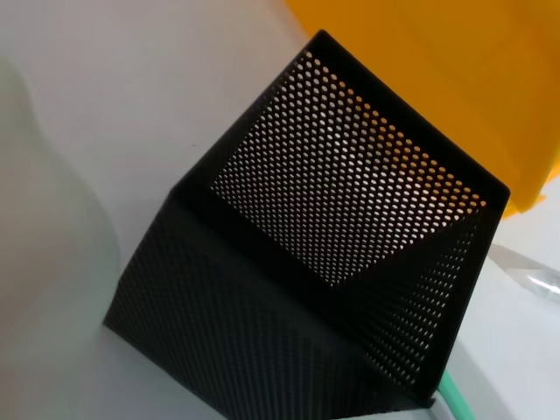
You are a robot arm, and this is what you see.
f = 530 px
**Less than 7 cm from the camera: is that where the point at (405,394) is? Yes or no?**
no

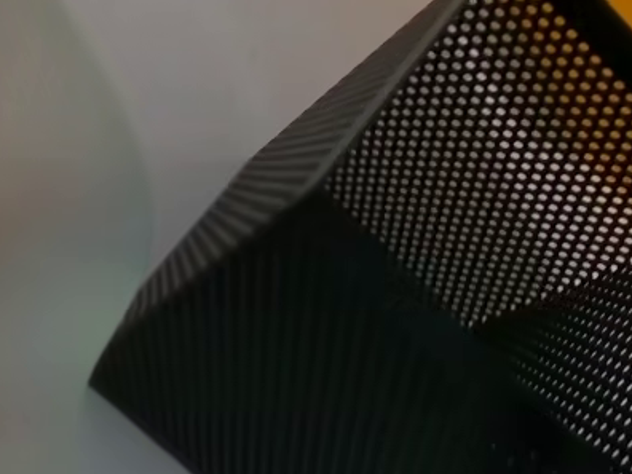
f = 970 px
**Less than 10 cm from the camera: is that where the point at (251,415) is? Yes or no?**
no

